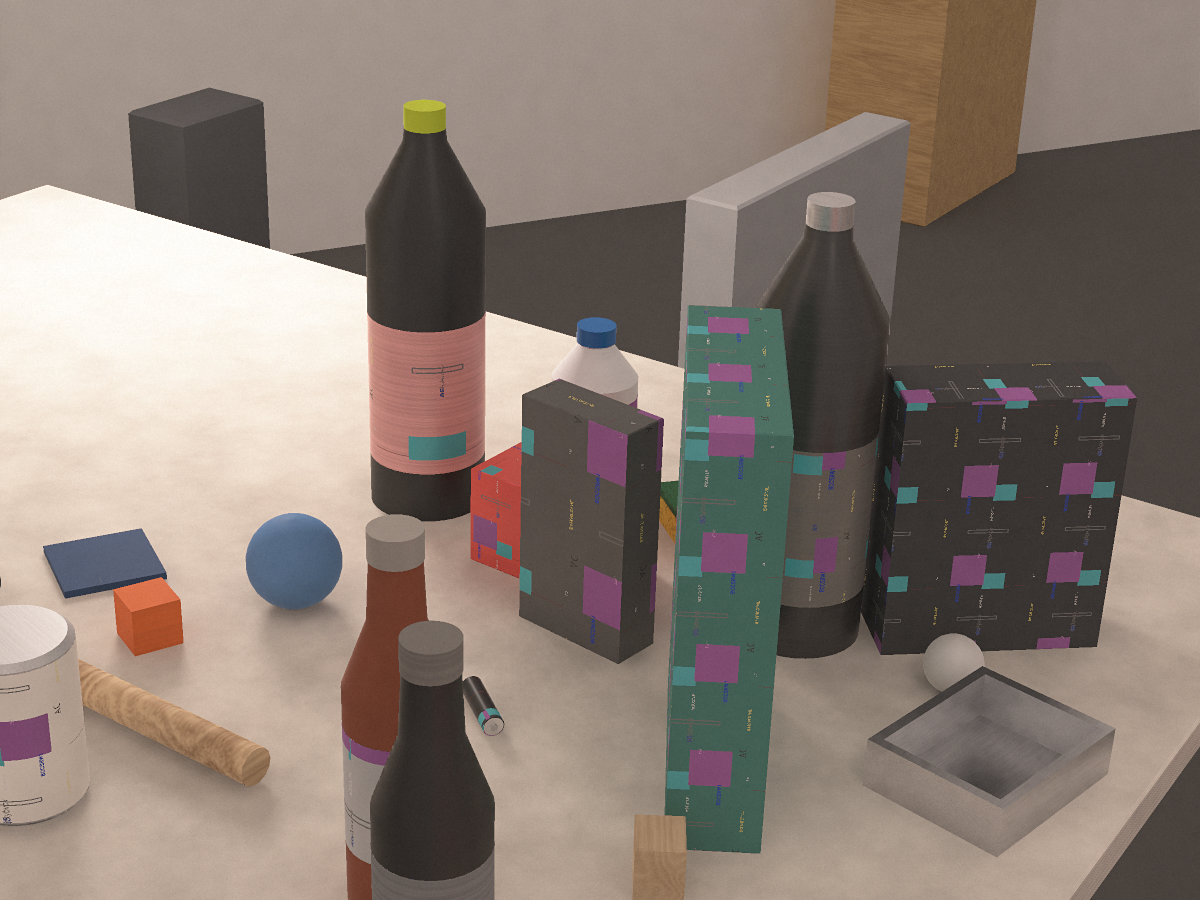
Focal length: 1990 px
The distance between the lens and the surface at (724, 209) is 2.4 m.
The distance between the lens and the battery located at (482, 706) is 1.3 m.
The distance between the lens and the box located at (589, 518) is 1.3 m.
The distance between the lens and the tile located at (103, 562) is 1.4 m.
The distance between the lens and the tray located at (988, 759) is 1.2 m.
The distance between the lens and the surface at (1005, 295) is 4.0 m.
Of the surface at (653, 688) and the surface at (9, 761), the one nearer the lens is the surface at (9, 761).
Looking through the camera, the surface at (1029, 769) is about 1.2 m away.
